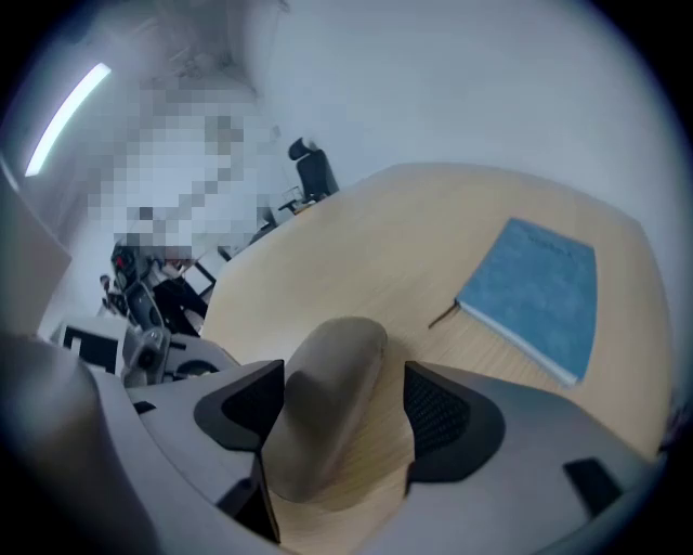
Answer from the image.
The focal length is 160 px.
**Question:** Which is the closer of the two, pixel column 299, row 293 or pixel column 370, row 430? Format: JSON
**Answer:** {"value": "pixel column 370, row 430"}

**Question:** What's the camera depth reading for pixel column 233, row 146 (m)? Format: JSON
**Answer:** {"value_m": 1.429}

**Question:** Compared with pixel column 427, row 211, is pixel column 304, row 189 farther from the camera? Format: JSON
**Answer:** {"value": true}

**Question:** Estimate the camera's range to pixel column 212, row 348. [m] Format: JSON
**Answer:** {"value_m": 0.121}

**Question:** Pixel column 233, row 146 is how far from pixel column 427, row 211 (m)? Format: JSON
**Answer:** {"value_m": 2.426}

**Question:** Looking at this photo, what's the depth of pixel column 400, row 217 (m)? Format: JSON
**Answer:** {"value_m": 0.334}

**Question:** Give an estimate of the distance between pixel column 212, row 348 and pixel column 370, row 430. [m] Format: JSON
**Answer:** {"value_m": 0.161}

